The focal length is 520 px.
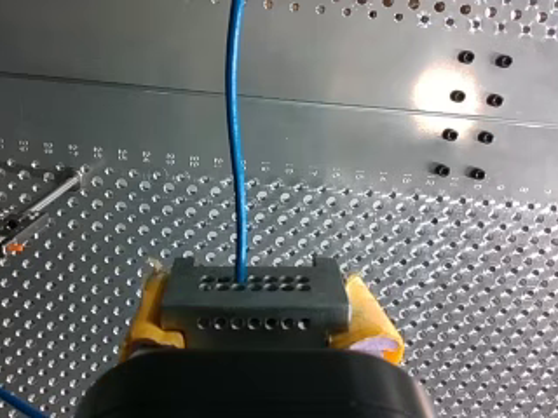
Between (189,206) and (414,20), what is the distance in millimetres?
232

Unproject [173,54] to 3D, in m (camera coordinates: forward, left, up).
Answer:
(0.410, 0.083, 0.121)

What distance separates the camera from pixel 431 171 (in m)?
0.45

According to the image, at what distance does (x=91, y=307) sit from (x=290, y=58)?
0.915 ft

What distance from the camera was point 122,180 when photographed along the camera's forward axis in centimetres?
43.7

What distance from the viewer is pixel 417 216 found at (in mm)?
462

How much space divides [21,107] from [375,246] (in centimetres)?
31.8

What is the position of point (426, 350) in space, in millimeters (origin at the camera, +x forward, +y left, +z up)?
(502, -138, -134)

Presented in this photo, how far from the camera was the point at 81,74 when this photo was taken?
1.343 ft

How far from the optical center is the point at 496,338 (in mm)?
502

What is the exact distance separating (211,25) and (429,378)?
0.38 metres

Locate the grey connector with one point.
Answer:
(255, 302)

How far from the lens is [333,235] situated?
463 mm

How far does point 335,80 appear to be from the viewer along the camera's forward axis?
0.42 m

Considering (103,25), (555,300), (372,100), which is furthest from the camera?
(555,300)

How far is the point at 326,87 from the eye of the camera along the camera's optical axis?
42.6 centimetres

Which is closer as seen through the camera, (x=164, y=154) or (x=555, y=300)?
(x=164, y=154)

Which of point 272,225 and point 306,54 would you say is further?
point 272,225
